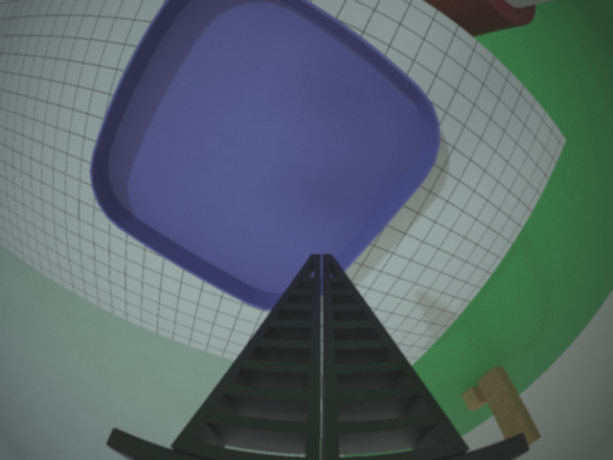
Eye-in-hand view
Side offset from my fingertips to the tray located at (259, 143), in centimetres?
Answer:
Left: 5.6 centimetres
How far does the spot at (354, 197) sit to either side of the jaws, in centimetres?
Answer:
Right: 3.4 centimetres
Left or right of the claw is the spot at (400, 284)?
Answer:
Right
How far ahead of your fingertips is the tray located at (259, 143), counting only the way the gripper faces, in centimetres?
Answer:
Approximately 12.8 centimetres
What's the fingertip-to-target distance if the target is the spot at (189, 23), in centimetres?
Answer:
Approximately 23.4 centimetres
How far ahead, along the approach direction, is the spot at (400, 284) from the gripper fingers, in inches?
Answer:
Approximately 5.6 inches
